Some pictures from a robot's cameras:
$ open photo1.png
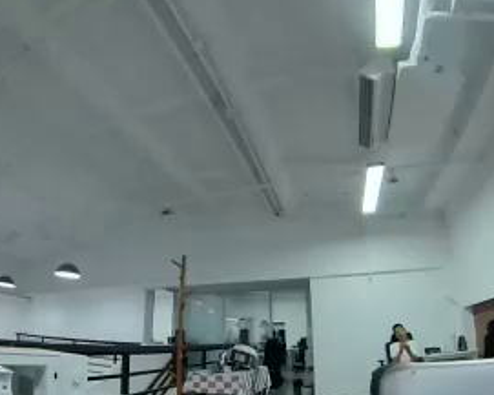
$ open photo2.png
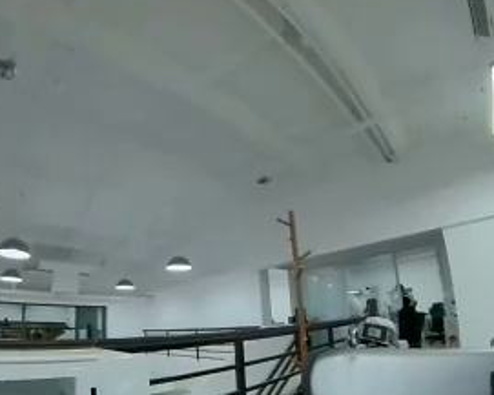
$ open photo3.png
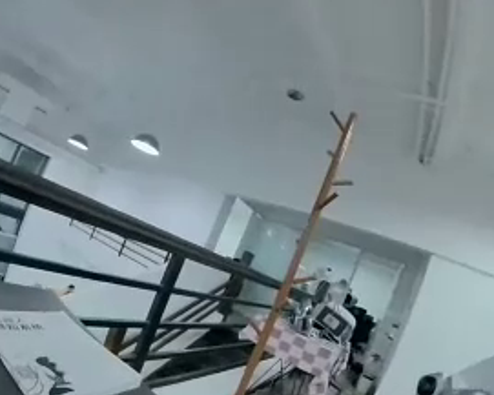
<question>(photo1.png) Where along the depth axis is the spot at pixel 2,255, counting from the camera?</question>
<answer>16.7 feet</answer>
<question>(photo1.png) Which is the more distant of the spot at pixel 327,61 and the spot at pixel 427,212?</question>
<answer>The spot at pixel 427,212</answer>
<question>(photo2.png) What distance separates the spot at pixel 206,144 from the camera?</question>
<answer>12.6 feet</answer>
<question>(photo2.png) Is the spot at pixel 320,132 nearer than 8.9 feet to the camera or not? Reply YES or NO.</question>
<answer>NO</answer>
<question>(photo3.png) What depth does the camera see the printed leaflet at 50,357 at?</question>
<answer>1.0 feet</answer>
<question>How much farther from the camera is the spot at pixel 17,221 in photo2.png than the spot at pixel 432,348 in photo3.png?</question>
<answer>5.1 feet</answer>
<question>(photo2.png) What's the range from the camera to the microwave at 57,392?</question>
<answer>1.5 feet</answer>
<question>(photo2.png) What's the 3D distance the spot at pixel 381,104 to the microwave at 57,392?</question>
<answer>12.4 feet</answer>
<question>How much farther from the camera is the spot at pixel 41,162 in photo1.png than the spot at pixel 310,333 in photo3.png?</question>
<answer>6.6 feet</answer>
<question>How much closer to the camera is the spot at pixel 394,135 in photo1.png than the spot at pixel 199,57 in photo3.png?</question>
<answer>3.8 feet</answer>
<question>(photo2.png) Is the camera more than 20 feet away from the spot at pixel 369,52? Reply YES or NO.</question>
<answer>NO</answer>
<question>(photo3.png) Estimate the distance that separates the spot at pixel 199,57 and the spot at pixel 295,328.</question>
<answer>11.4 feet</answer>
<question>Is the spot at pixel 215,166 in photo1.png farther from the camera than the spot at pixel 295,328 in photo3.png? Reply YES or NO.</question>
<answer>YES</answer>
